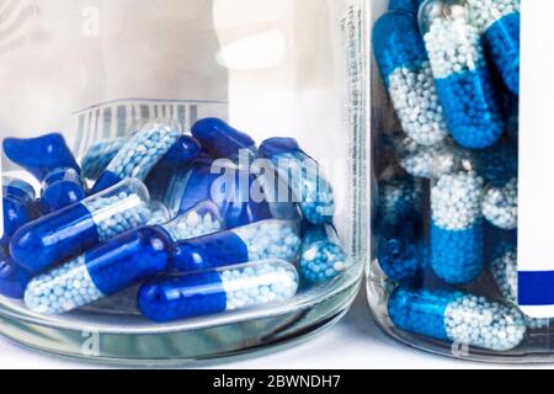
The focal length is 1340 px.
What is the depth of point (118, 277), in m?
0.165
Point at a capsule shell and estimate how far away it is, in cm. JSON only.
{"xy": [218, 291], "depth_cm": 16.6}
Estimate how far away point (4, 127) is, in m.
0.189
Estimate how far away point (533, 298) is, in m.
0.166
